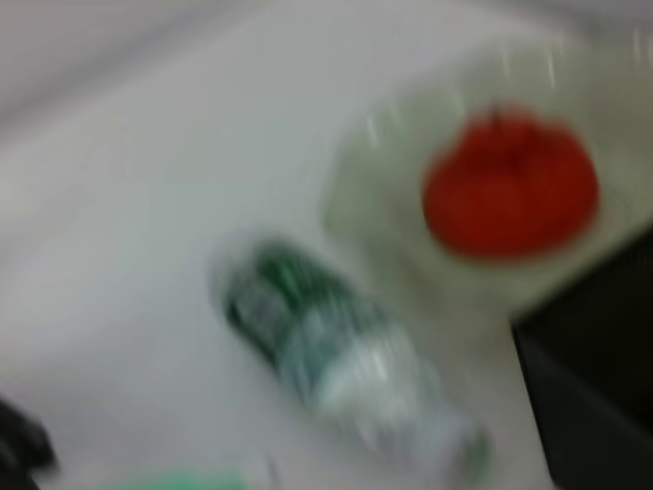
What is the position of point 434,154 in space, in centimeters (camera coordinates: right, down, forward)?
(6.5, -5.4, 50.7)

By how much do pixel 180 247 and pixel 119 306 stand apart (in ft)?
0.20

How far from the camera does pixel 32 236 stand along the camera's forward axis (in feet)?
2.16

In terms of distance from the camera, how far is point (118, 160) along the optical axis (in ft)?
2.34

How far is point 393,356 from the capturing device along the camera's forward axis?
14.65 inches

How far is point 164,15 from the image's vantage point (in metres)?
0.80

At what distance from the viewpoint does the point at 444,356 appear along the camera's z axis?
429 mm

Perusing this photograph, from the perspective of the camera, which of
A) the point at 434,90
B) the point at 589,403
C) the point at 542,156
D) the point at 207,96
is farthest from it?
the point at 207,96

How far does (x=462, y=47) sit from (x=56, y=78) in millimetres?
375

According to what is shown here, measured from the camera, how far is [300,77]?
0.73m

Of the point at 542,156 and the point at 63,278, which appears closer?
the point at 542,156

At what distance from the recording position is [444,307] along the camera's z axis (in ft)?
1.47

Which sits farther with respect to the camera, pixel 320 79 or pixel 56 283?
pixel 320 79

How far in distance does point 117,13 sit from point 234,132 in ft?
0.63

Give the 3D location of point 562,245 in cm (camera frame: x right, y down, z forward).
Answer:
(12.1, 0.0, 43.7)

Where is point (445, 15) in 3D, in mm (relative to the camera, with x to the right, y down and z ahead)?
(101, -195, 724)

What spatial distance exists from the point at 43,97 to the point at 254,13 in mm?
221

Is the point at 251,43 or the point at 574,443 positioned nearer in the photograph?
the point at 574,443

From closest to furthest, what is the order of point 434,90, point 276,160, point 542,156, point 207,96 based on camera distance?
point 542,156, point 434,90, point 276,160, point 207,96

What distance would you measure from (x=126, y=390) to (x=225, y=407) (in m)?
0.07

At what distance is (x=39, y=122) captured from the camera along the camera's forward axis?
798mm

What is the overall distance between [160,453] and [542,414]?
0.711ft

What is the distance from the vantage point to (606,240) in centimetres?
44.3
